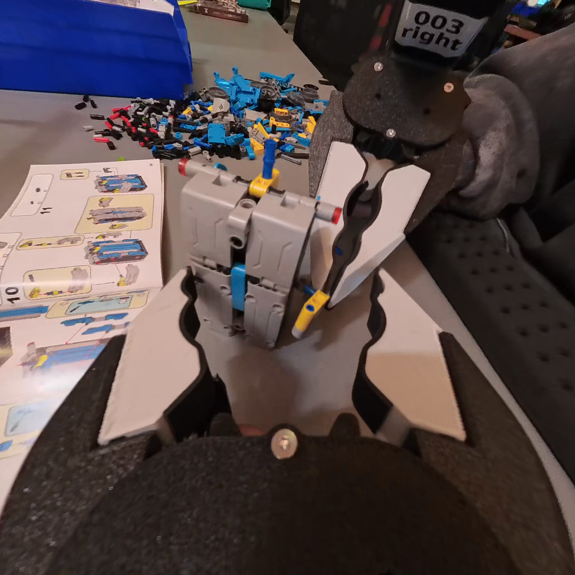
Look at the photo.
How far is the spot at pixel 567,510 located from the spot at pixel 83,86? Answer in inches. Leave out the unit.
26.9
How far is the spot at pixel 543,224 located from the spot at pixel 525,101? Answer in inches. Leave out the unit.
5.1
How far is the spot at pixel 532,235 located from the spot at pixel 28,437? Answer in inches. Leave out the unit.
18.4
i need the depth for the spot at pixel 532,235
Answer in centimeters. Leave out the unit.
27.9
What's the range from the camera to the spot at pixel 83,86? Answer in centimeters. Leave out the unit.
36.0
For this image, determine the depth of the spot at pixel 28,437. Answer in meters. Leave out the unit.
0.128
